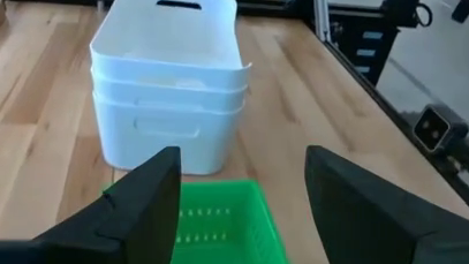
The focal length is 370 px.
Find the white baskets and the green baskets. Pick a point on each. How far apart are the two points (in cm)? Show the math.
White baskets: pixel (169, 73), depth ≈ 29.9 cm
Green baskets: pixel (218, 234), depth ≈ 28.9 cm
Gap in the image plane ≈ 13.2 cm
Depth gap = 29.9 − 28.9 = 1.0 cm
Distance = √(gap in the image plane² + depth gap²) = √(13.2² + 1.0²) = 13.2 cm
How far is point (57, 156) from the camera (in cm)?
36.8
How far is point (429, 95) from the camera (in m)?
2.49
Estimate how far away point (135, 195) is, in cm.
7.3
